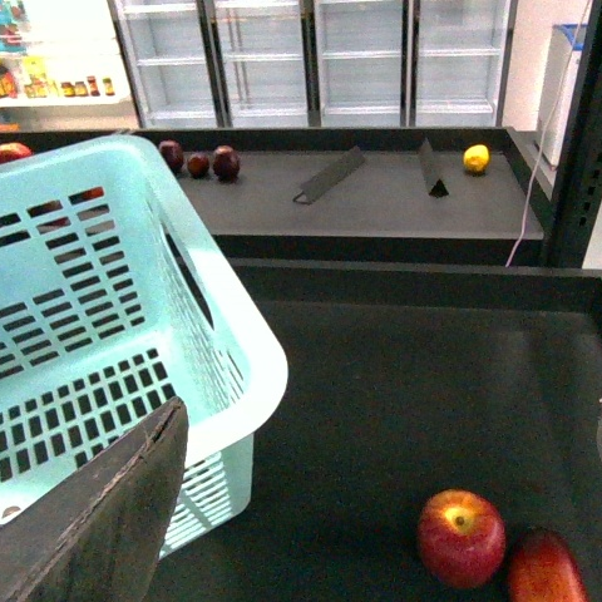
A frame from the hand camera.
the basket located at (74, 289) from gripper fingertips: 40.5 centimeters.
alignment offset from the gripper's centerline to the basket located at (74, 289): Left: 24.5 centimeters and down: 12.9 centimeters.
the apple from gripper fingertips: 40.0 centimeters.
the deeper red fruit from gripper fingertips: 41.9 centimeters.
